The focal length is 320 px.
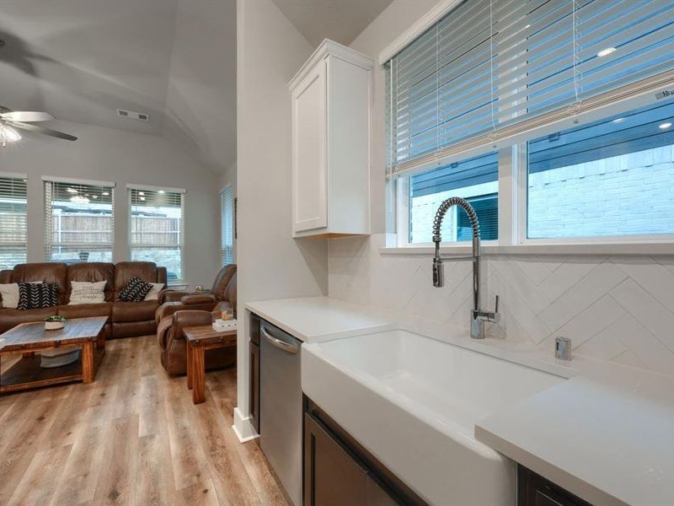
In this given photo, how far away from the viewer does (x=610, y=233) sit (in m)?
0.99

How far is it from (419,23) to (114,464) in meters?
2.84

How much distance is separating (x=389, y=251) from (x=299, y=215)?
2.14ft

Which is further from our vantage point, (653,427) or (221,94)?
(221,94)

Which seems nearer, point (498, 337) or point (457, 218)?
point (498, 337)

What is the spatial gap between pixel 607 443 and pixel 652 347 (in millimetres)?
526

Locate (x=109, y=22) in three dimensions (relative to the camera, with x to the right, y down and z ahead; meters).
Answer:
(-2.17, -2.21, 3.14)

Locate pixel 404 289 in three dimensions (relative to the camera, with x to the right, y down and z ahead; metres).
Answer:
(0.36, 0.19, 1.66)

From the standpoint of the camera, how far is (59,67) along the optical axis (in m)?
3.87

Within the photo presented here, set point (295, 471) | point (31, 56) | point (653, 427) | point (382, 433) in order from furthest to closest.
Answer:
point (31, 56) > point (295, 471) > point (382, 433) > point (653, 427)

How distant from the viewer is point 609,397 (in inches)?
26.7

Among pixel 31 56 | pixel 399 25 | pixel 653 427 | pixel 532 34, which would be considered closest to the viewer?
pixel 653 427

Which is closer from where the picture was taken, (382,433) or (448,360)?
(382,433)

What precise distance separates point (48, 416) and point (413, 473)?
2.91m

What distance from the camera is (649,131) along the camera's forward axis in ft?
3.01

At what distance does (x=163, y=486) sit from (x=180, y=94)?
4.32 m

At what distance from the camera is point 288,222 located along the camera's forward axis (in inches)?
86.7

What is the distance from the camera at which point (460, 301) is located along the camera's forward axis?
1.35 meters

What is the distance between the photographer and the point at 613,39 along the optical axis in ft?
3.04

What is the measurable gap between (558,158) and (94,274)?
5.84 m

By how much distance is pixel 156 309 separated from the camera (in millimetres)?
4695

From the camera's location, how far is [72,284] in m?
4.72

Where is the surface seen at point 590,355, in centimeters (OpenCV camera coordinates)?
(77, 31, 95)
